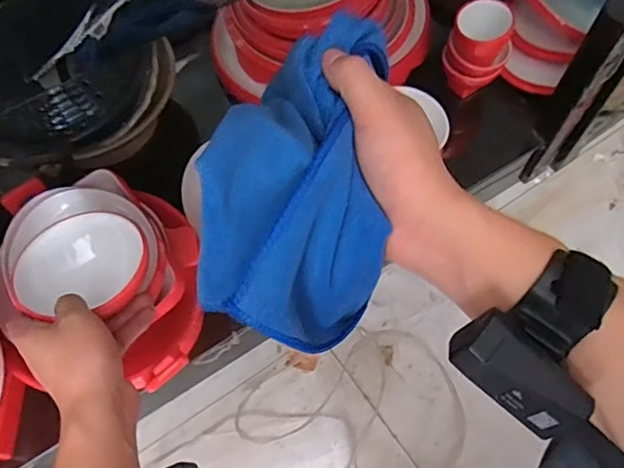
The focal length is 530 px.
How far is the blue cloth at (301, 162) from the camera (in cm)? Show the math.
Edges: (337, 12), (335, 346)
True span ≈ 19.8 cm
Span in the image = √((337 - 335)² + (346 - 12)²) = 334 px
Depth = focal length · true span / span in the image = 530 · 19.8 / 334 = 31.4 cm
